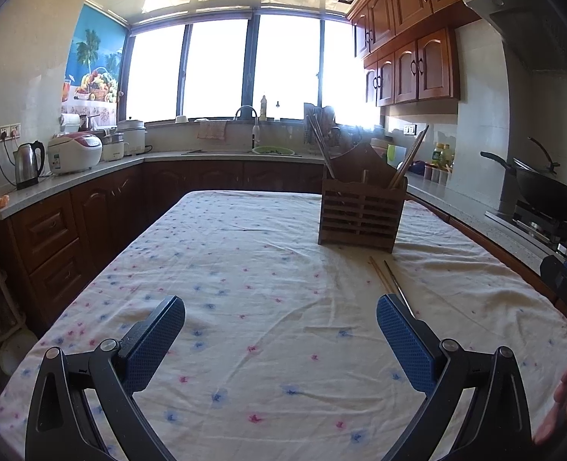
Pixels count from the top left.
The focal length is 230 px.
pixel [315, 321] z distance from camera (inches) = 9.3
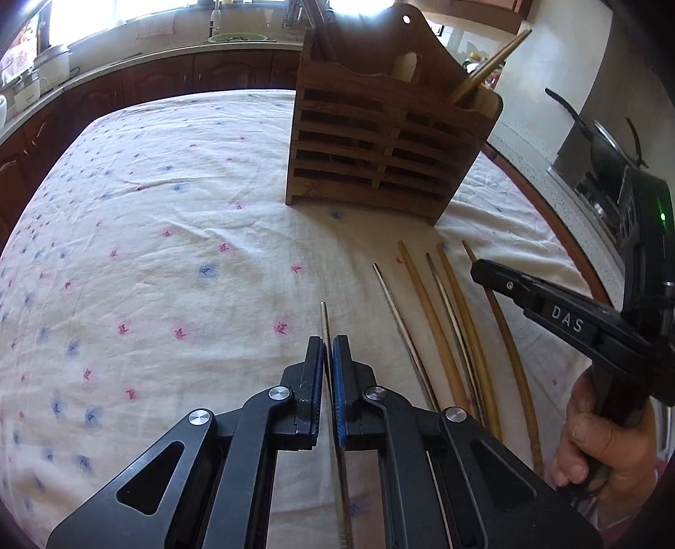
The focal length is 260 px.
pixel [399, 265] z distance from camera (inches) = 7.4
